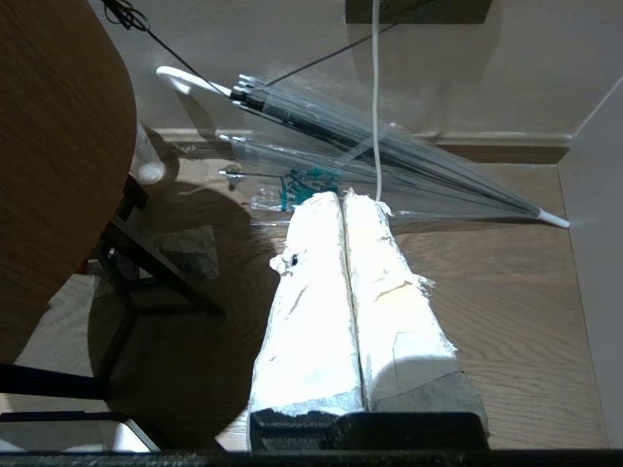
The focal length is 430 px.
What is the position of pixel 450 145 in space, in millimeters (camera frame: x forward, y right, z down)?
(793, 253, -161)

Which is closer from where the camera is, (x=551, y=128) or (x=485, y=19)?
(x=485, y=19)

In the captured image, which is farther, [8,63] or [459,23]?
[459,23]

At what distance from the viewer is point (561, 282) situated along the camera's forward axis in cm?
72.7

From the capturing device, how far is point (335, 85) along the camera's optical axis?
0.661 m

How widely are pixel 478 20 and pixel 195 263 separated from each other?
1.874 feet

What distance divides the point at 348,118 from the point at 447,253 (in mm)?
295

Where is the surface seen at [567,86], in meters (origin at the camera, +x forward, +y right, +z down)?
(0.643, 0.379, -0.218)

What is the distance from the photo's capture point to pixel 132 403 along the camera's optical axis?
0.681 m

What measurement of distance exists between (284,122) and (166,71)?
0.631ft

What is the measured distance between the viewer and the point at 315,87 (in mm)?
666

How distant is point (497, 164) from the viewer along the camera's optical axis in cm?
81.9

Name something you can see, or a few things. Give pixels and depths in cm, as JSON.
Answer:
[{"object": "umbrella", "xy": [387, 156], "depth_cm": 67.6}]

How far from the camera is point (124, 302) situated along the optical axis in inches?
28.38

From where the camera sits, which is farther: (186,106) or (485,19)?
(186,106)

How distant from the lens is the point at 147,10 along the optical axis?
1.810ft

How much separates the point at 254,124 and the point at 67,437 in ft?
1.703

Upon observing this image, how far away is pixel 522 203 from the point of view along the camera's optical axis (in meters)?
0.735
